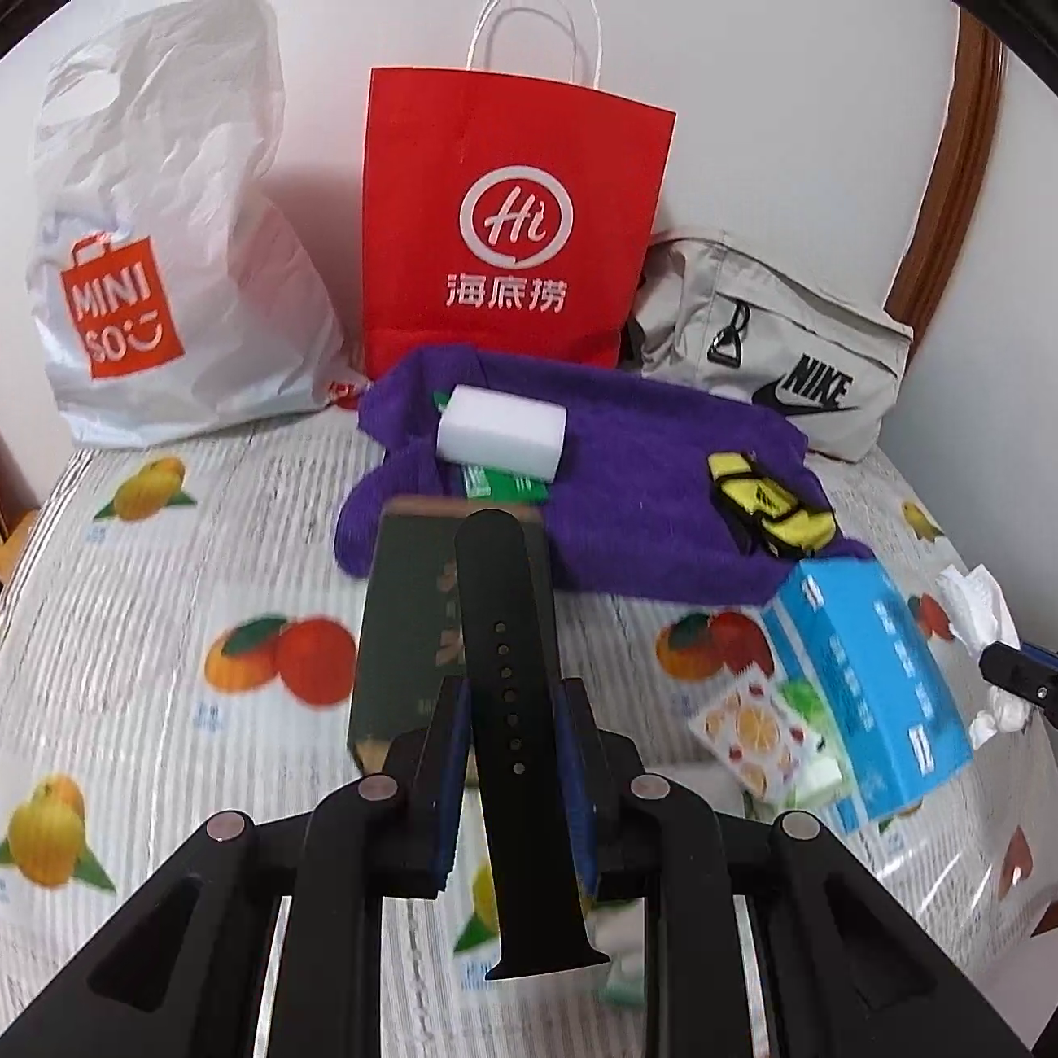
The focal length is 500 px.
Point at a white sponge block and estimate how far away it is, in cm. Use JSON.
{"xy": [502, 431], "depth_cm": 30.7}
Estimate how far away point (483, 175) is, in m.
0.276
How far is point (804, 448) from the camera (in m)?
0.404
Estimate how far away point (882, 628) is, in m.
0.230
